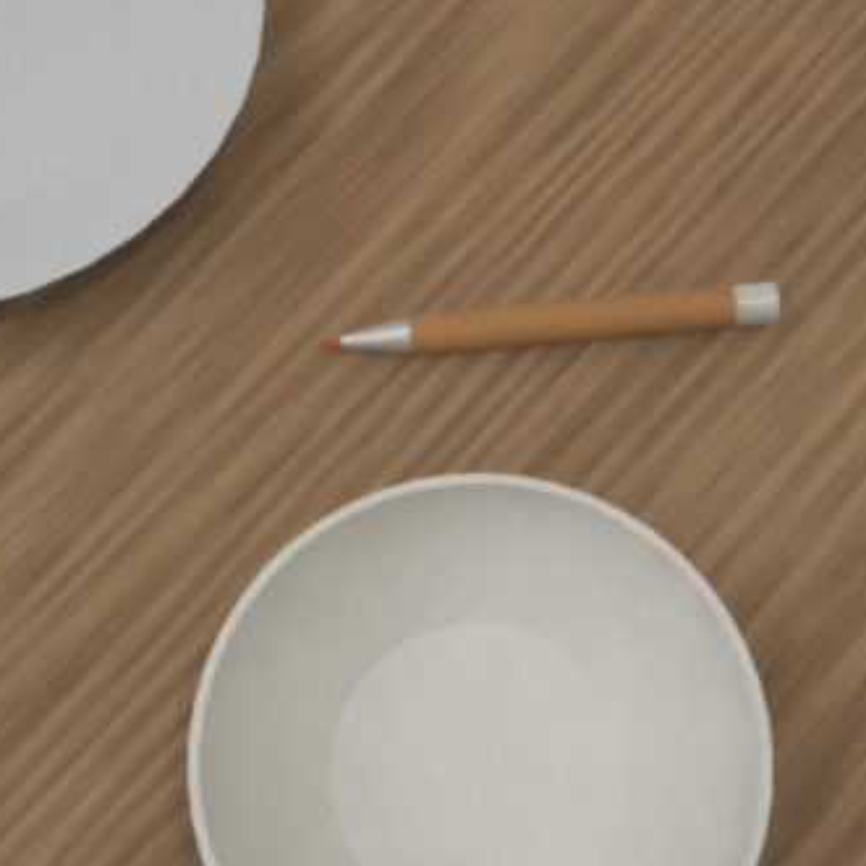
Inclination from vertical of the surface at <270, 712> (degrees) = 43
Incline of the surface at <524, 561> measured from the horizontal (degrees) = 47
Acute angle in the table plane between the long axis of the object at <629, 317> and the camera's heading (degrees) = 87
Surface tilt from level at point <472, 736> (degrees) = 0
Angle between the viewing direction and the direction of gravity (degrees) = 21
